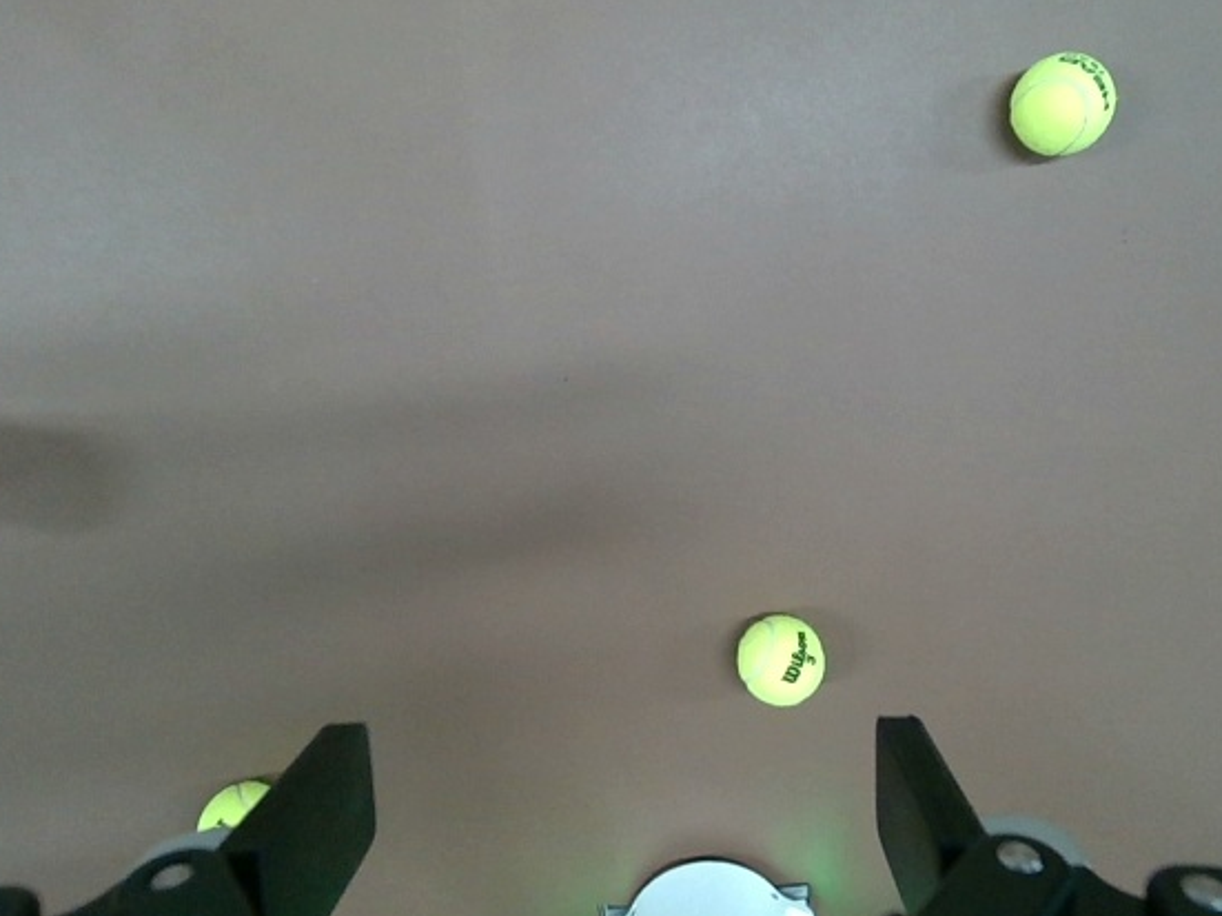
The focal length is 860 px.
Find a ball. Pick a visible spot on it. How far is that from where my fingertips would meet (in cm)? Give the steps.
Where the fingertips would meet: pixel (625, 733), depth ≈ 16.4 cm
Ball: pixel (1063, 96), depth ≈ 55.9 cm
Forward = object depth - fingertip depth = 55.9 - 16.4 = 39.5 cm
Right of the fingertips ≈ 26.1 cm
Down from the fingertips ≈ -27.3 cm
Distance = √(forward² + right² + down²) = √(39.5² + 26.1² + (-27.3)²) = 54.7 cm
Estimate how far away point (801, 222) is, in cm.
63.0
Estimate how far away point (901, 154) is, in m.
0.620
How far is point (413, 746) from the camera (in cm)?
72.5
